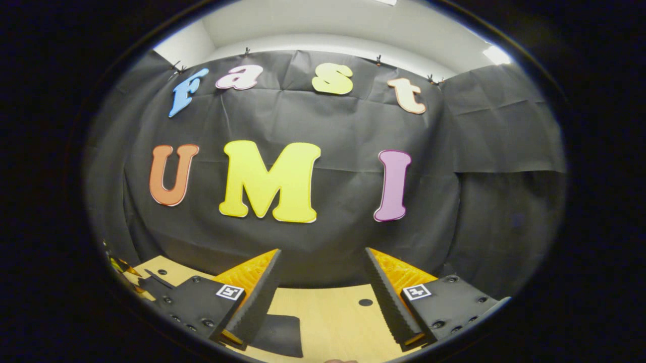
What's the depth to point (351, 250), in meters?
0.634 meters
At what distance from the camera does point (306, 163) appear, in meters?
0.623 meters
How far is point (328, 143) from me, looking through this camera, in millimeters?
657 millimeters
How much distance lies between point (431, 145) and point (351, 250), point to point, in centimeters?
78.4 centimeters
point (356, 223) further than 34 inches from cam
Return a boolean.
false
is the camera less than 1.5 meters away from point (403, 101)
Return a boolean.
true
